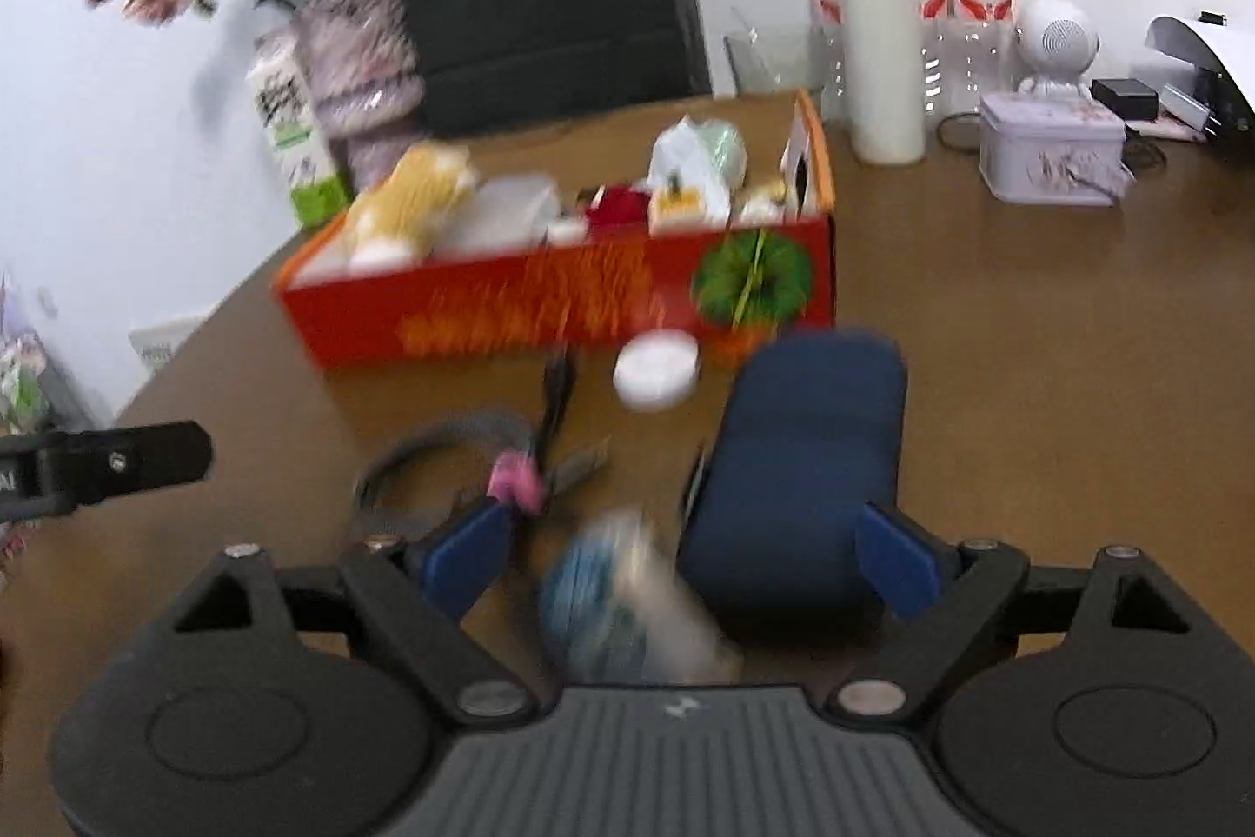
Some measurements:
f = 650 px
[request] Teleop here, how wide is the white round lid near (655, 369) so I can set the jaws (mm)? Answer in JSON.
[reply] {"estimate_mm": 42}
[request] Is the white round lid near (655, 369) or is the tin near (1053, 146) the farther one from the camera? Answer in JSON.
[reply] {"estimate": "tin"}
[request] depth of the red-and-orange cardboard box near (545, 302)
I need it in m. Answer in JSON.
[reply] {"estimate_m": 0.317}
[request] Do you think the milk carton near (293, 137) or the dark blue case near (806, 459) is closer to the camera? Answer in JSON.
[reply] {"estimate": "dark blue case"}
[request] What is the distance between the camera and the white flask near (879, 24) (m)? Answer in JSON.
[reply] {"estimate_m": 0.421}
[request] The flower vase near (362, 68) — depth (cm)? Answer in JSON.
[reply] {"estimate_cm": 51.2}
